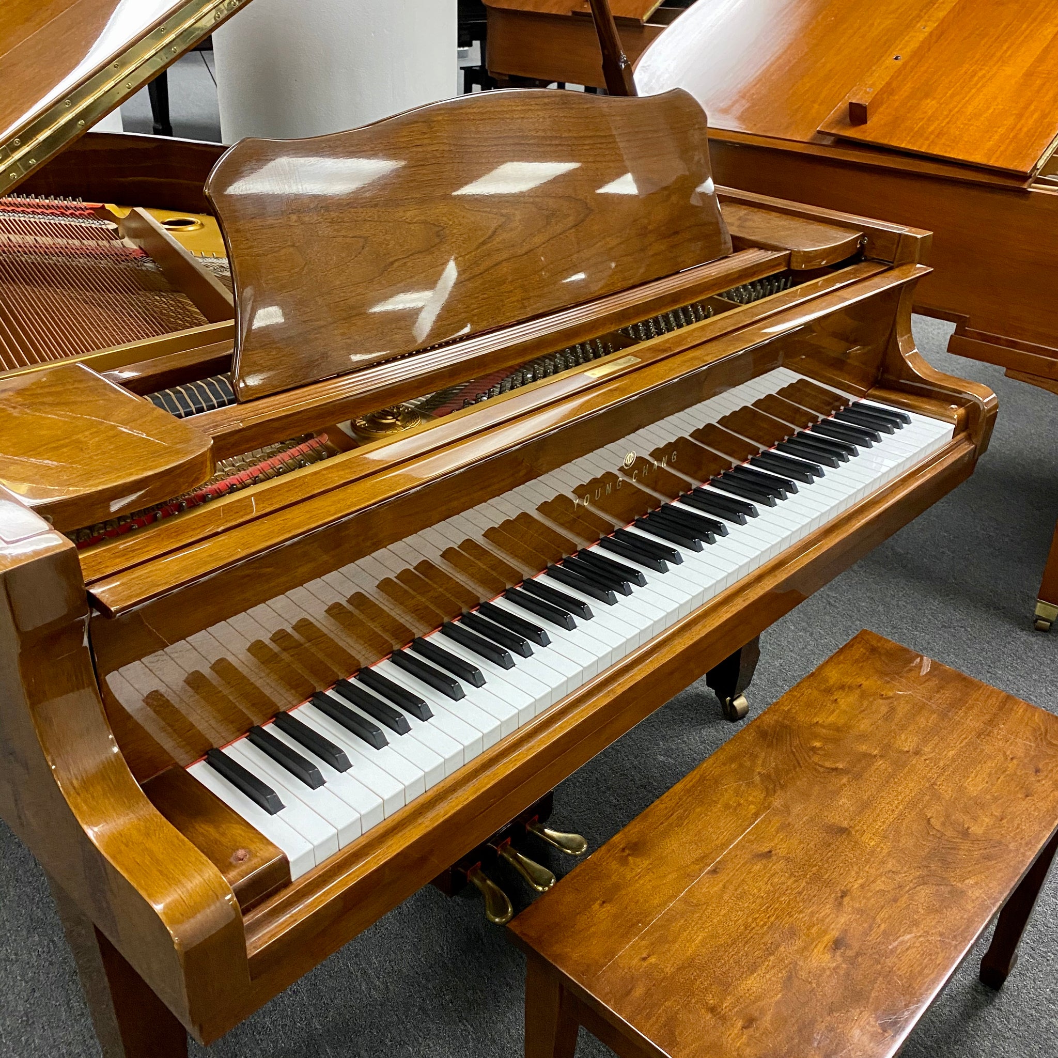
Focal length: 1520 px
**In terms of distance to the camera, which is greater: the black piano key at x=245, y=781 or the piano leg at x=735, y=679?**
The piano leg lies farther out.

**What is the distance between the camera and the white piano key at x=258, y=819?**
Estimated at 4.4 ft.

